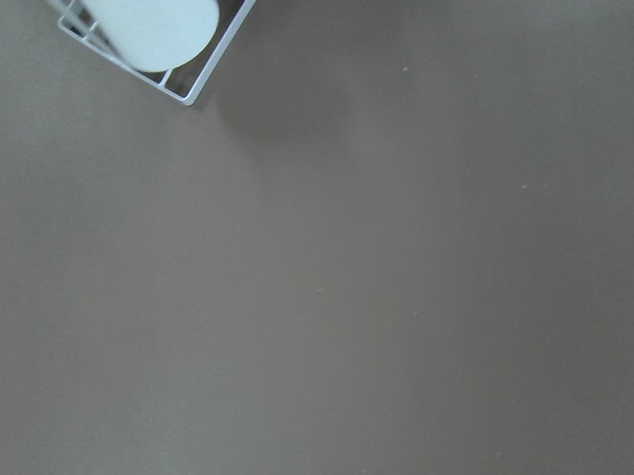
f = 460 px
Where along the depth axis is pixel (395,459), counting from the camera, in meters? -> 0.383 m
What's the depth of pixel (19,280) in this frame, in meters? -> 0.400 m
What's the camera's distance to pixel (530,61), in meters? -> 0.391 m
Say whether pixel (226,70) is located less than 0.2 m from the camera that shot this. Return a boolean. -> false
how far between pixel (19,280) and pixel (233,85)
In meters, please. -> 0.252 m
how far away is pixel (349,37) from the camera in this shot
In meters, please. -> 0.398 m
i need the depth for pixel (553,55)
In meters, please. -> 0.391 m
